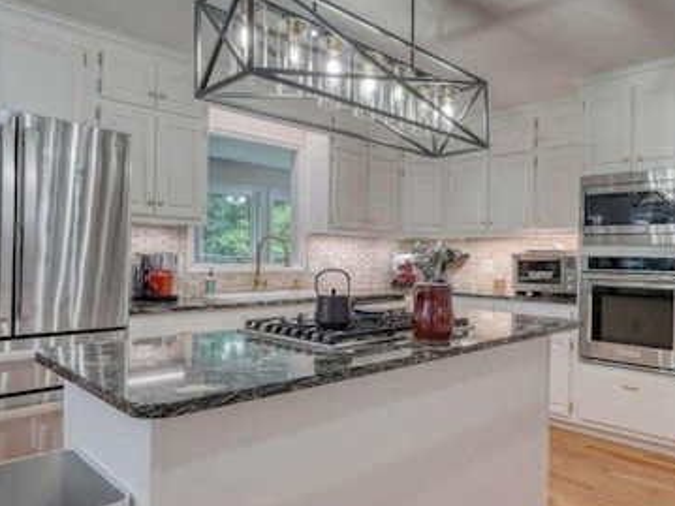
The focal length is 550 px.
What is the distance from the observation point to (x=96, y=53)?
10.8ft

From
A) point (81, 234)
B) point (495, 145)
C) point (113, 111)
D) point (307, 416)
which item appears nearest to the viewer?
point (307, 416)

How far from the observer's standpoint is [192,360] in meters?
1.66

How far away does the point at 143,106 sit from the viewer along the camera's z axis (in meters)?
3.49

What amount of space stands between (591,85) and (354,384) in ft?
9.95

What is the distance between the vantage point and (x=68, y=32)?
3191mm

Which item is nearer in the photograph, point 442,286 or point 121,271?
point 442,286

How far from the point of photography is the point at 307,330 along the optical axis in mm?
1930

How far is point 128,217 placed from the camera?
2867mm

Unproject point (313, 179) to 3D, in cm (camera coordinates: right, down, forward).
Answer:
(-18, -61, 470)

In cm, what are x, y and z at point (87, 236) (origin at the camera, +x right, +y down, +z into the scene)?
(-115, -8, 273)

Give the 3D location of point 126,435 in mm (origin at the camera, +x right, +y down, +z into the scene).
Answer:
(-500, 445, 1395)

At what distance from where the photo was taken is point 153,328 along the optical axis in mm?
3142

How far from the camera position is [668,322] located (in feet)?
10.6

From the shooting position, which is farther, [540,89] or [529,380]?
[540,89]

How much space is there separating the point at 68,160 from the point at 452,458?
2139 millimetres

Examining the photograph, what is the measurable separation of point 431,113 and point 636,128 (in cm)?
198

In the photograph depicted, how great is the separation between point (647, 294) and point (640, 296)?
52mm

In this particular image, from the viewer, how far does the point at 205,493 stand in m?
1.37

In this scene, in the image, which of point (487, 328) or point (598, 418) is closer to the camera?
point (487, 328)

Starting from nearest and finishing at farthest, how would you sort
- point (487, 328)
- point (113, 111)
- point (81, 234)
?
point (487, 328) → point (81, 234) → point (113, 111)

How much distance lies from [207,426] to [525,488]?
171 cm

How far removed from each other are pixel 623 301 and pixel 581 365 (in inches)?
21.4
